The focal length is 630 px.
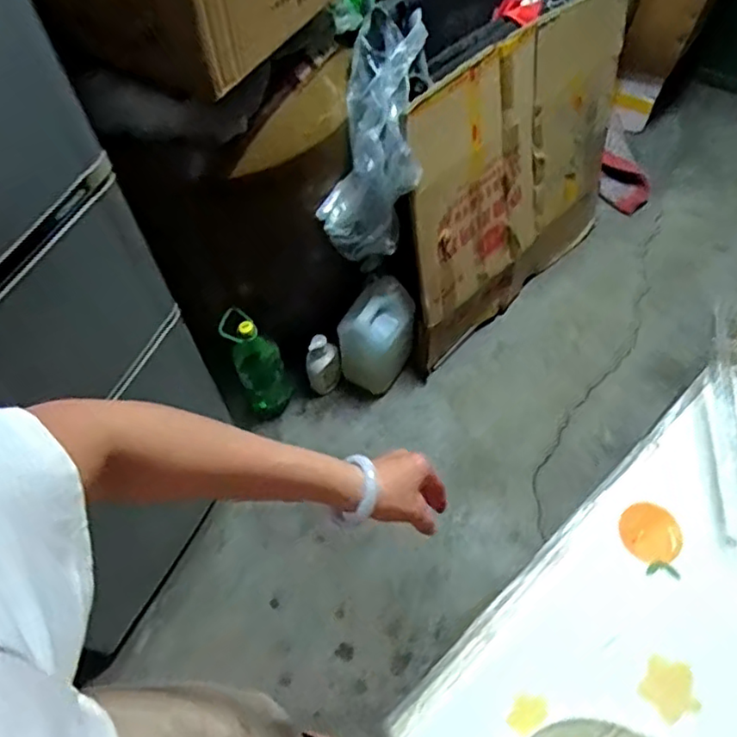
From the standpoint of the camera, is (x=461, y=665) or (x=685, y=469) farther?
(x=685, y=469)

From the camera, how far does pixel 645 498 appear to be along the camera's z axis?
0.587 metres

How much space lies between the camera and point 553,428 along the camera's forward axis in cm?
142.0

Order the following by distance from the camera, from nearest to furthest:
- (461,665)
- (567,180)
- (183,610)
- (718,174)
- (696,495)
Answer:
(461,665) → (696,495) → (183,610) → (567,180) → (718,174)

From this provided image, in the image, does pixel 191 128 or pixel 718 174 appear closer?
pixel 191 128

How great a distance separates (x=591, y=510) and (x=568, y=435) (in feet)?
2.848

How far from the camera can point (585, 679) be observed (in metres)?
0.511

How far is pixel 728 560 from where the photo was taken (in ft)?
1.838

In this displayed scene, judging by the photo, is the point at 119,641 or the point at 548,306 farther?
the point at 548,306

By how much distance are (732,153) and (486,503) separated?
134.8 cm

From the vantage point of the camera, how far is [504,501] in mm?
1343

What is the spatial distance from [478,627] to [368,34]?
2.983ft

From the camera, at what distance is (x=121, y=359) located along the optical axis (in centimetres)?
89.0

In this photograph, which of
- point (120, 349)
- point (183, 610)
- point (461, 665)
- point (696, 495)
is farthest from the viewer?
point (183, 610)

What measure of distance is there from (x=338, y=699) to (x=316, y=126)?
3.333ft

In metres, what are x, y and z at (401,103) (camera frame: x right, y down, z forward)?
(0.054, -0.435, 1.027)

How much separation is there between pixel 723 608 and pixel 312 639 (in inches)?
32.60

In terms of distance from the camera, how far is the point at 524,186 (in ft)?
4.426

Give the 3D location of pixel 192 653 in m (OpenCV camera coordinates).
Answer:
(-0.344, 0.557, 1.221)

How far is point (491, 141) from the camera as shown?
1232 millimetres

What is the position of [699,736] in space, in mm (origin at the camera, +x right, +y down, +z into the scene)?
(260, 289, 492)

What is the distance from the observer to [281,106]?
97.8 cm

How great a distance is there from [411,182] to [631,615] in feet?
2.533
